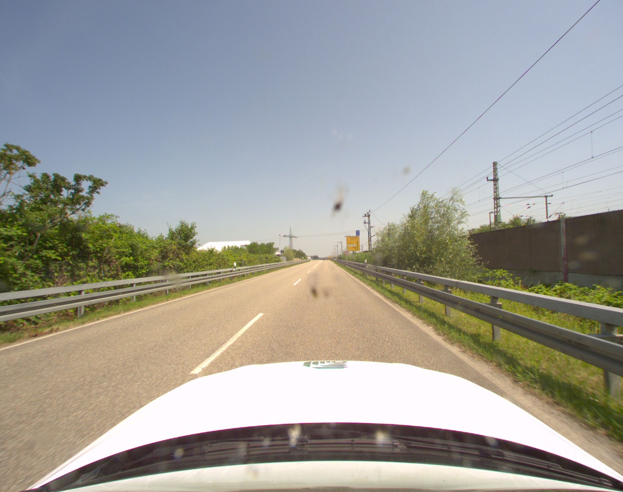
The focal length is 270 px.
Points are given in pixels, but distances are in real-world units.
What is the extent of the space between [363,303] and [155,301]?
716 centimetres

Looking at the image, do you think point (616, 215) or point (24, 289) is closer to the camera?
point (24, 289)

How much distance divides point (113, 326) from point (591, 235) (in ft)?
50.9

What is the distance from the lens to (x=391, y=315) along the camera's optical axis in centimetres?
669

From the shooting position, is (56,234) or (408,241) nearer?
(56,234)

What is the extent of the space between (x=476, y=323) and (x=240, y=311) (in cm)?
601

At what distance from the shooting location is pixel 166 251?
561 inches

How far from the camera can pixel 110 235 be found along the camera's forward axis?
34.3 feet

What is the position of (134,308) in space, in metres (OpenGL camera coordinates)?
(-5.42, -1.92, -8.45)

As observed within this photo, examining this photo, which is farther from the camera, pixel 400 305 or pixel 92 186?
pixel 92 186

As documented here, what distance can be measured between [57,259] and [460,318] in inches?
467

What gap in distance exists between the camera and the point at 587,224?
989 cm

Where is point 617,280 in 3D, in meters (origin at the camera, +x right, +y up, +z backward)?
(10.49, -1.17, -8.81)

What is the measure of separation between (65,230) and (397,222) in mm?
20878

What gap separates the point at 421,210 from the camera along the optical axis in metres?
15.8

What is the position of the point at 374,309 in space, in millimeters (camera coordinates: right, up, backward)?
(1798, -1776, -7539)

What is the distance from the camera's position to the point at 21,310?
5917 millimetres

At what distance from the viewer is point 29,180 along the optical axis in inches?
334

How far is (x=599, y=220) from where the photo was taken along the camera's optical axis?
9.44 meters

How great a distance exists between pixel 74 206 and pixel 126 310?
3.55 metres

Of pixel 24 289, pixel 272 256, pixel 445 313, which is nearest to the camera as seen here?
pixel 445 313

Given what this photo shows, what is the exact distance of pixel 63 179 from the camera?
8491 millimetres

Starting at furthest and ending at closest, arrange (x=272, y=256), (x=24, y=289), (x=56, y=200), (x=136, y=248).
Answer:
1. (x=272, y=256)
2. (x=136, y=248)
3. (x=56, y=200)
4. (x=24, y=289)
